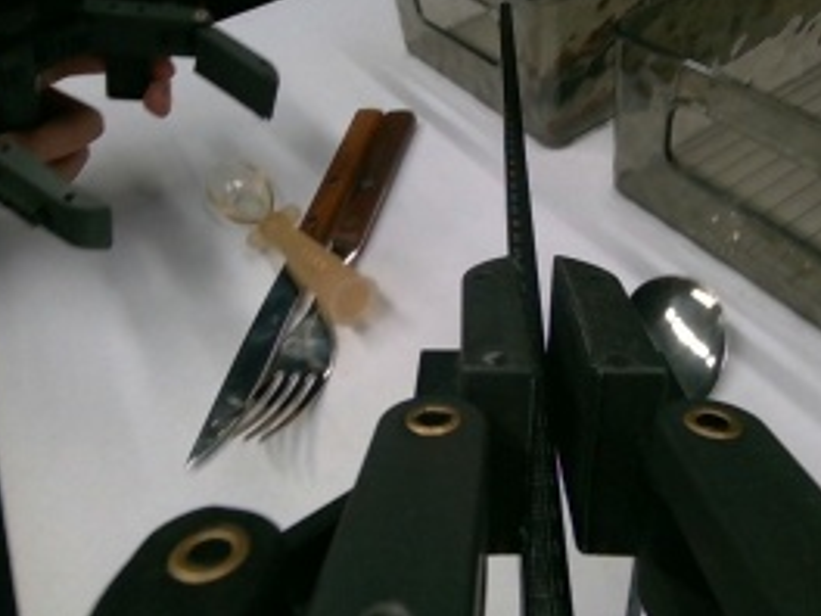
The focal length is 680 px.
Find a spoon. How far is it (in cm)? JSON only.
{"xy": [679, 309], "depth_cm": 22.7}
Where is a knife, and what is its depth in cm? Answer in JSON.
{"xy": [284, 300], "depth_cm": 27.6}
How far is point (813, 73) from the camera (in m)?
0.34
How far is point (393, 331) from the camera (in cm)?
26.3
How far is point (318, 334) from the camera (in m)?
0.26
